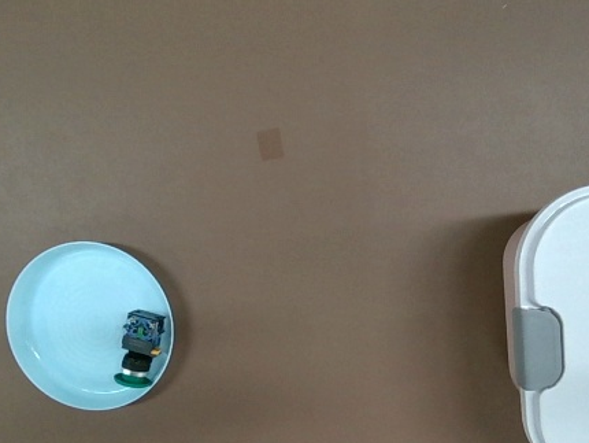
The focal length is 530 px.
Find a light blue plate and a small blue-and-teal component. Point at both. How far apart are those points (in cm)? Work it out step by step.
Light blue plate: at (60, 324), depth ≈ 59.1 cm
Small blue-and-teal component: at (137, 344), depth ≈ 55.6 cm
Offset across the image ≈ 10.0 cm
Depth offset = 59.1 − 55.6 = 3.5 cm
Total distance = √(offset across the image² + depth offset²) = √(10.0² + 3.5²) = 10.6 cm
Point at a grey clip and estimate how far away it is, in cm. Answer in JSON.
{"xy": [539, 344], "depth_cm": 40.9}
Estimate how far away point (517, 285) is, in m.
0.412
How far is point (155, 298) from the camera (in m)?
0.577
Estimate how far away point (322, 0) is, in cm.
52.6
